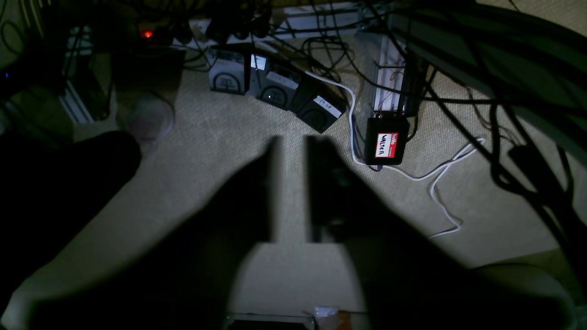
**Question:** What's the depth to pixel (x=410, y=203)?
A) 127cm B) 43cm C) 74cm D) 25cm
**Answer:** C

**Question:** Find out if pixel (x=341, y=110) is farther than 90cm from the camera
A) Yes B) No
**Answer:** B

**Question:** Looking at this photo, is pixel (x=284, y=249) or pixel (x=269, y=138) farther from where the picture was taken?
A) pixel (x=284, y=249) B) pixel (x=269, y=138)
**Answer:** A

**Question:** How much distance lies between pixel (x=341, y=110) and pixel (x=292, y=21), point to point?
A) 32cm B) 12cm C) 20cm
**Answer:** C

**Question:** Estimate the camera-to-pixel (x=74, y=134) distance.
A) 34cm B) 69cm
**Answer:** B

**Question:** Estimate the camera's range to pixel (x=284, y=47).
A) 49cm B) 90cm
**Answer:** A

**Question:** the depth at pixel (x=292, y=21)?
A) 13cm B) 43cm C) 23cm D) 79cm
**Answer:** B

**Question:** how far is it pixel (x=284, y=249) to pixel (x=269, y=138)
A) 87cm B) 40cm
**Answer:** B

